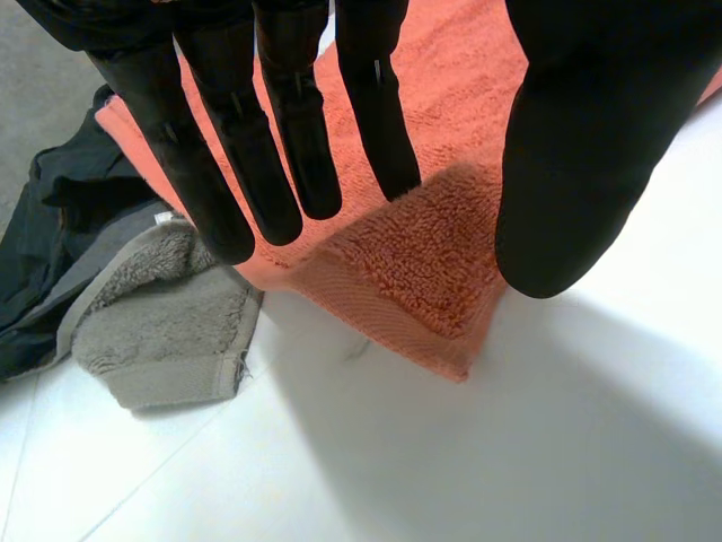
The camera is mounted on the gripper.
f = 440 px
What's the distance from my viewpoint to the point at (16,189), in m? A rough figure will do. The point at (16,189) sits about 0.56 meters away.
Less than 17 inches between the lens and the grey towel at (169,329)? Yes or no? Yes
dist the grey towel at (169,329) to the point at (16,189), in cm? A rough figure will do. Looks like 50 centimeters.
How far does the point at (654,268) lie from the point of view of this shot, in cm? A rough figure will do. That's 15 centimeters.
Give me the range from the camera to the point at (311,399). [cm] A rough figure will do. Roughly 17 centimeters.
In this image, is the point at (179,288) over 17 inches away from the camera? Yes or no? No
